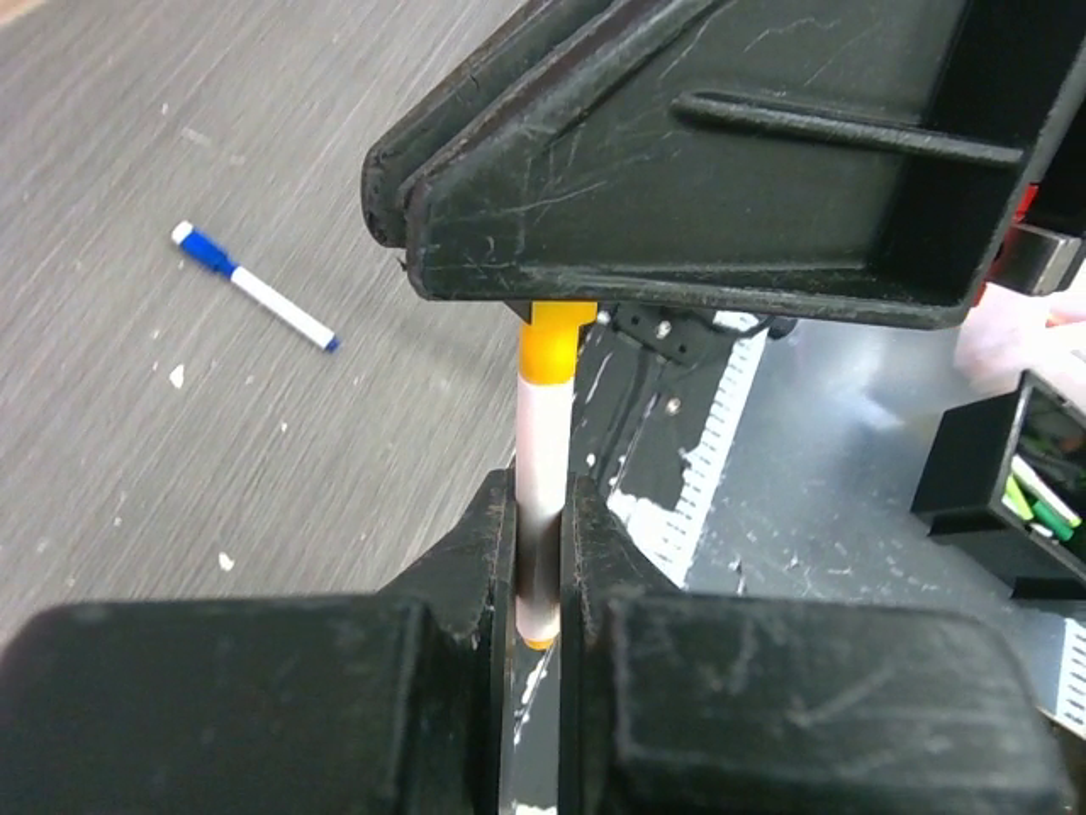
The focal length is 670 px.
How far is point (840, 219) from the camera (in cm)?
9.8
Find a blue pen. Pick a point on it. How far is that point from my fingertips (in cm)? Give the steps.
Where the fingertips would meet: at (533, 486), depth ≈ 14.9 cm
Blue pen: at (187, 236), depth ≈ 37.6 cm
Ahead = object depth - fingertip depth = 37.6 - 14.9 = 22.7 cm
Right of the fingertips ≈ -20.1 cm
Down from the fingertips ≈ -11.6 cm
Straight-line distance = √(ahead² + right² + down²) = √(22.7² + (-20.1)² + (-11.6)²) = 32.5 cm
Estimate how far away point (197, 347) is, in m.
0.375
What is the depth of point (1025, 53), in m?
0.085
